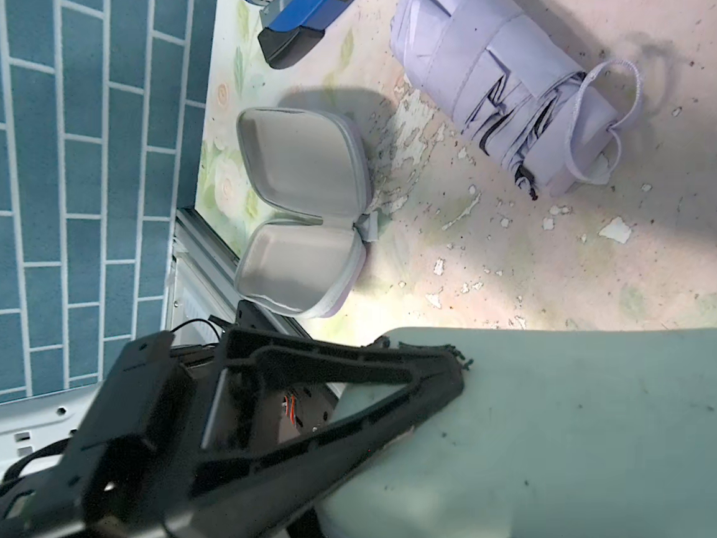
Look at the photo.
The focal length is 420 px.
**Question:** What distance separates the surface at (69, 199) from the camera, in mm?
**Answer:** Roughly 600 millimetres from the viewpoint.

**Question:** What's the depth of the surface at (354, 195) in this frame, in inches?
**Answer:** 14.3 inches, roughly.

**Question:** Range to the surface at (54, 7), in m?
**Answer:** Estimated at 0.516 metres.

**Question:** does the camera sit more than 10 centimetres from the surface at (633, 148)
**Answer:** yes

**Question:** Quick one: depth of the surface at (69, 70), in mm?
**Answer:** I'd say 545 millimetres.

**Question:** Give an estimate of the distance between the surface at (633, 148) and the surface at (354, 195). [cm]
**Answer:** My estimate is 21.2 centimetres.

